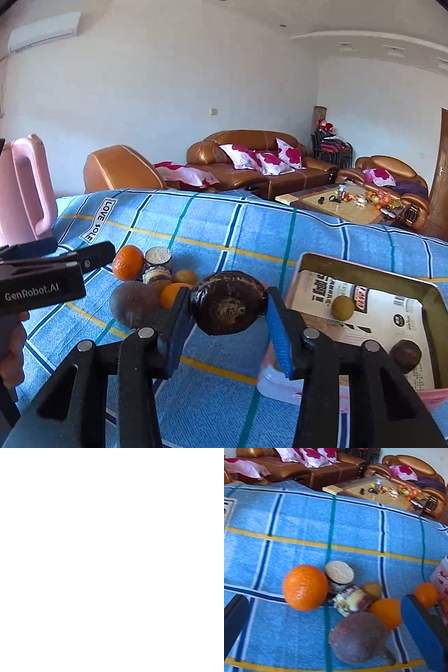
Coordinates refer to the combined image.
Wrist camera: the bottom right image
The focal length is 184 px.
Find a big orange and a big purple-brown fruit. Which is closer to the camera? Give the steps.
Big orange: pixel (304, 591), depth ≈ 16.5 cm
Big purple-brown fruit: pixel (358, 636), depth ≈ 12.5 cm
Compare the depths: 12.5 < 16.5
Closer: big purple-brown fruit
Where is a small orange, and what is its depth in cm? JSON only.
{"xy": [425, 594], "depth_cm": 19.8}
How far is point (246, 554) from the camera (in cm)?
21.3
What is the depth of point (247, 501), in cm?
23.9
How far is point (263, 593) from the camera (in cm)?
18.6
